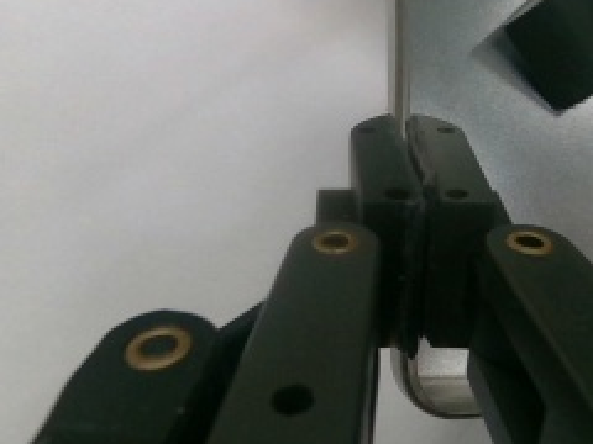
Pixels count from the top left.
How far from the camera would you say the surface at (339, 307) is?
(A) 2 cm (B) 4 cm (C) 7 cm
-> (C)
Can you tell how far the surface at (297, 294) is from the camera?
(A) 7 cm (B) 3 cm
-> (A)
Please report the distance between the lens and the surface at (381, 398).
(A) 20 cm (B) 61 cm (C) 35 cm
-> (A)
